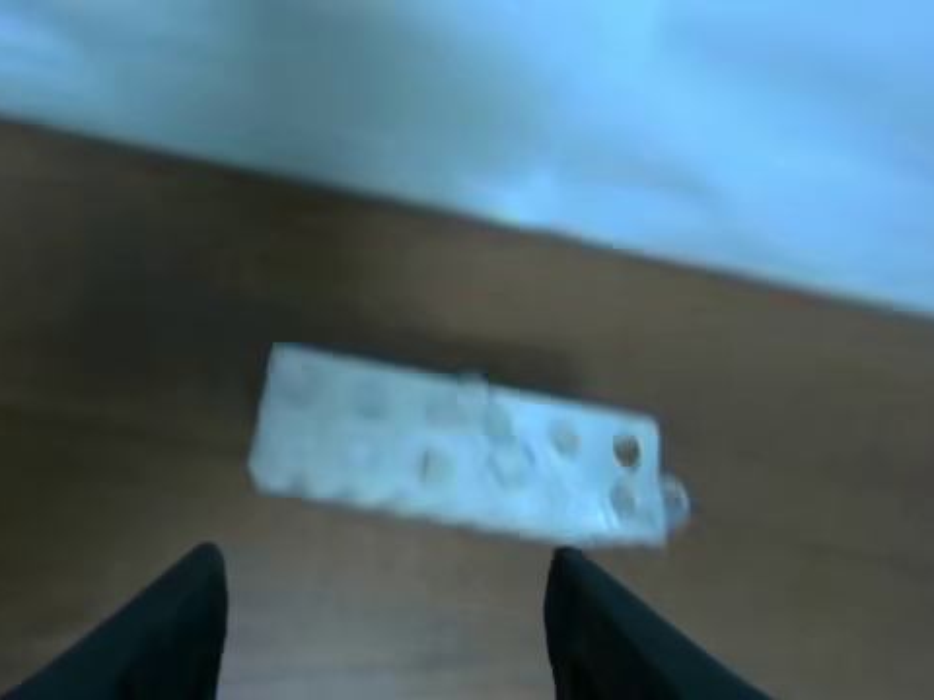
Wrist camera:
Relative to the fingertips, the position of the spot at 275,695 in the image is lower.
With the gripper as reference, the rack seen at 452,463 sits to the right.
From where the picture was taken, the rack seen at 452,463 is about 27.2 cm away.
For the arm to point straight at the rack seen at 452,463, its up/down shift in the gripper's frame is 8.9 cm down.
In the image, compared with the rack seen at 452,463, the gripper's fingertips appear lower.
